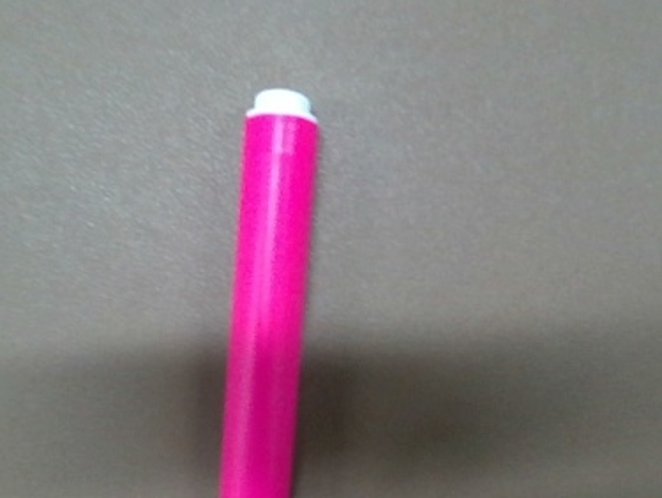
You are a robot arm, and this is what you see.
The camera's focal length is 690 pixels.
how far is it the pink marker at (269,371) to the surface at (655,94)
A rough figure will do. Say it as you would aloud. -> Four inches.
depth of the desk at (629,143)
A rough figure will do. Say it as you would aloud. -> Six inches.
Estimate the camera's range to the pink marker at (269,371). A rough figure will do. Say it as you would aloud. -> Five inches.
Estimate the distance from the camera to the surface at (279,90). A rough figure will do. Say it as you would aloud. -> Six inches.
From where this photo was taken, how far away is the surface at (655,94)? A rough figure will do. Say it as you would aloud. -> Six inches.
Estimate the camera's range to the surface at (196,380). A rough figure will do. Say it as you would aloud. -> Six inches.
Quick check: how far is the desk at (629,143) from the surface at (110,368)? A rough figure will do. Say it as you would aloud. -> Five inches.
